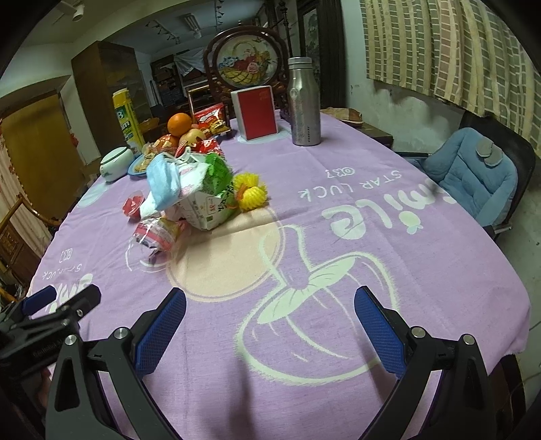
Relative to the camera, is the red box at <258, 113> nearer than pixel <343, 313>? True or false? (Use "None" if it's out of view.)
false
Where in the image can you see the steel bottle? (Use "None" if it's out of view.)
<304, 102>
